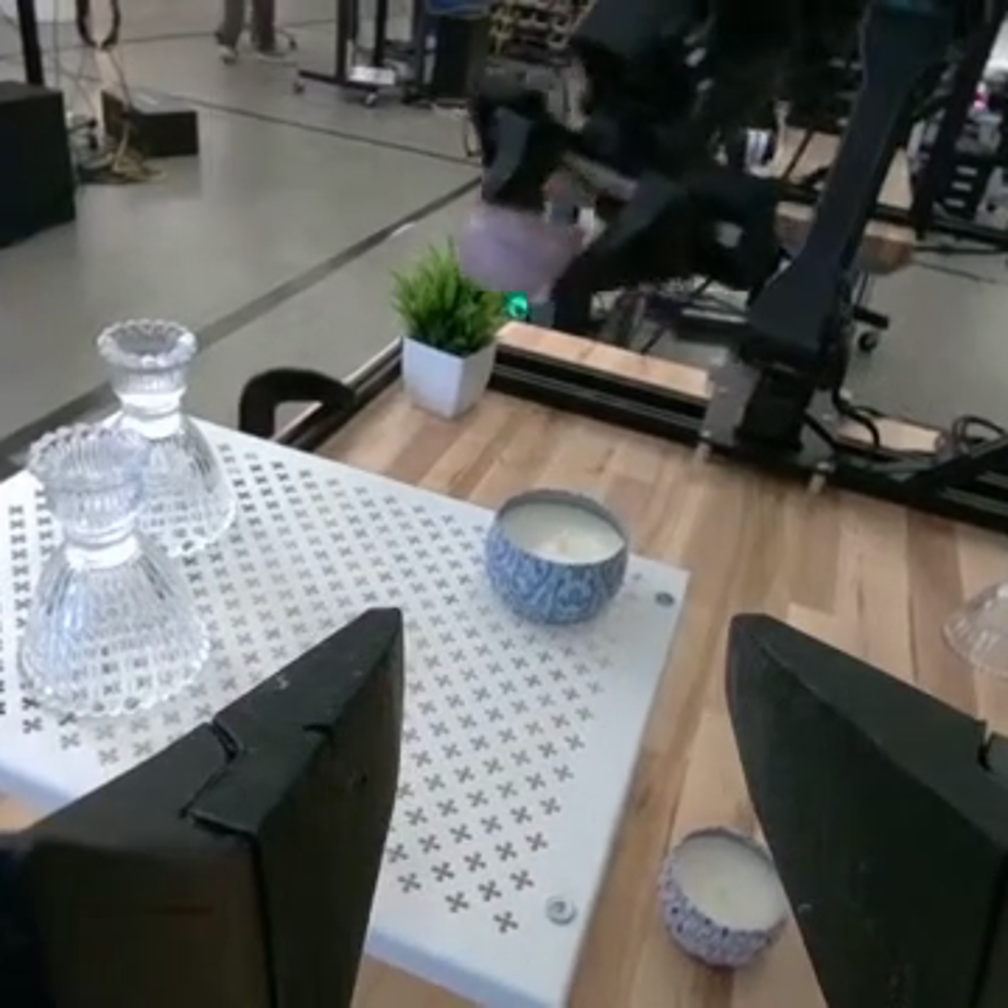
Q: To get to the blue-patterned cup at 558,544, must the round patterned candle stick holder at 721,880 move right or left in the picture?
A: left
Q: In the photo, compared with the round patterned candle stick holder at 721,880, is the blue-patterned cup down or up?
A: up
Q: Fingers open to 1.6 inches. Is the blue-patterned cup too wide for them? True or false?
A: true
